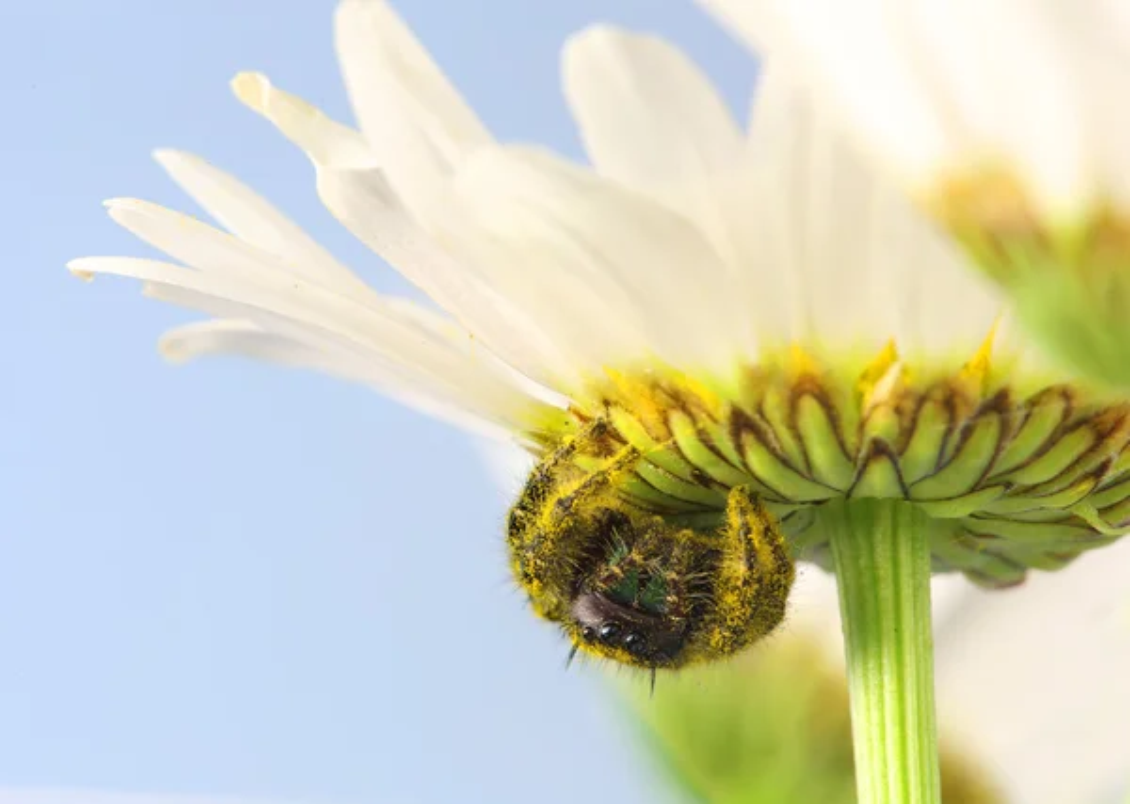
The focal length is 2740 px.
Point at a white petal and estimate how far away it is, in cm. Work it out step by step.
Pixel: (341, 330)
Endpoints: (74, 262), (541, 405)
Apparent size = sqrt((541 - 74)^2 + (405 - 262)^2) = 488 px
Actual size ≈ 1.1 cm
Distance from the camera = focal length * actual size / apparent size = 2740 * 1.1 / 488 = 6.2 cm
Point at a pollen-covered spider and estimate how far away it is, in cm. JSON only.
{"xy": [643, 563], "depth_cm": 6.1}
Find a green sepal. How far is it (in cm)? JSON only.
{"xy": [1042, 501], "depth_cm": 6.2}
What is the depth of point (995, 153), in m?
0.050
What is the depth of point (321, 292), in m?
0.063
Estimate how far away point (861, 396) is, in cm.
5.9
